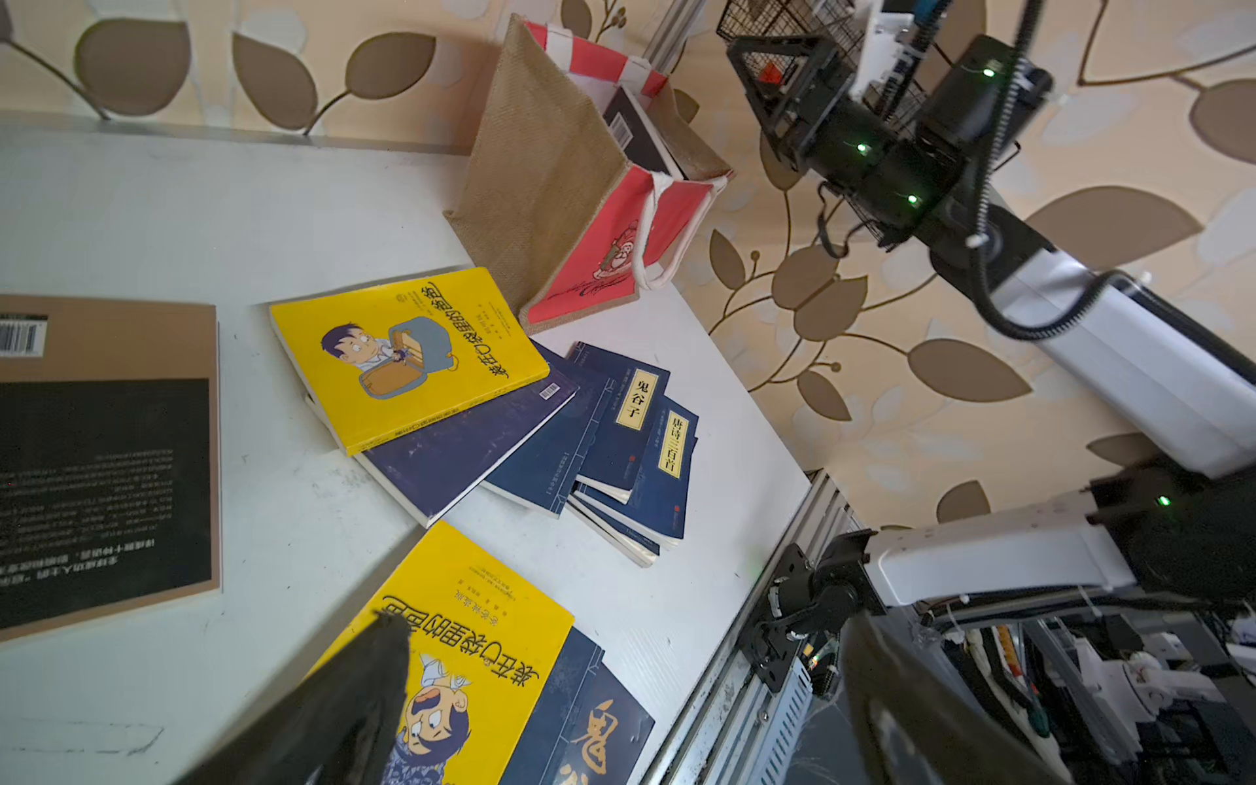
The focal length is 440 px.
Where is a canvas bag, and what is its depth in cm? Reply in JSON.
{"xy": [560, 205], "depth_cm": 47.0}
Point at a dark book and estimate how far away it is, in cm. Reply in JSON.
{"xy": [534, 478], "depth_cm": 42.6}
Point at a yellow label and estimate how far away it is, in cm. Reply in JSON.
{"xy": [643, 385], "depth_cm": 55.0}
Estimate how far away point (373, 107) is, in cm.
54.9
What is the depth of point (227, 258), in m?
0.39
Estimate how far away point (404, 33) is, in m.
0.50
